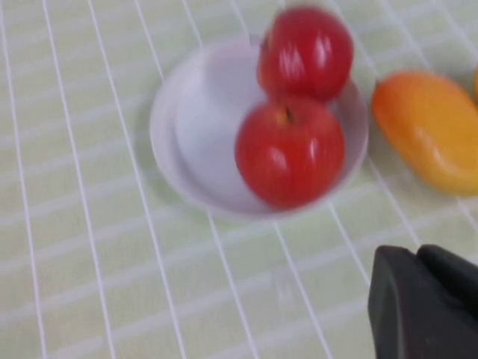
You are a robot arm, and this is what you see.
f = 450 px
Which side should I shove the mango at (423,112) from, left or right, so it slides out of the frame across the more distant side edge? right
Suppose the mango and the apple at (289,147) switched positions. On which side of the apple would the mango then be, right or left? left
